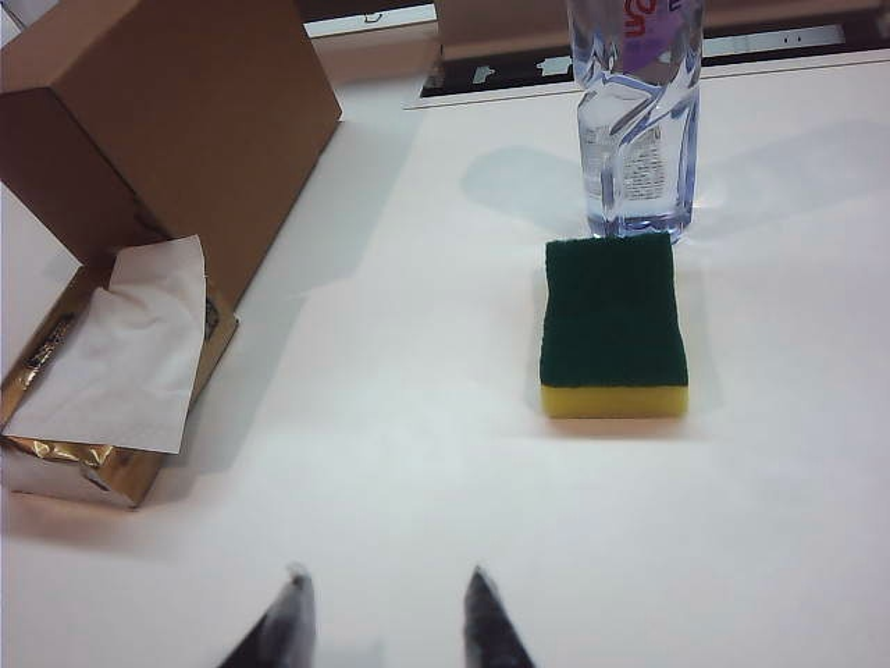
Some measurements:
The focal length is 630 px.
the yellow sponge at column 613, row 327 real width	67 mm.
closest between the yellow sponge at column 613, row 327 and the brown cardboard box at column 181, row 125	The yellow sponge.
